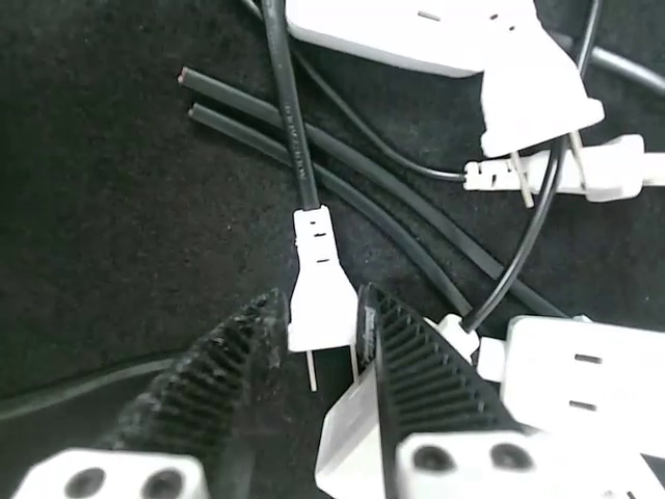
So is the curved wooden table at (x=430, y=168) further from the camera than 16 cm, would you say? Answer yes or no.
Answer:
I'd need a view that shows the curved wooden table, and this one doesn't.
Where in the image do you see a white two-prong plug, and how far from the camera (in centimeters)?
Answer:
(x=314, y=274), 12.3 cm
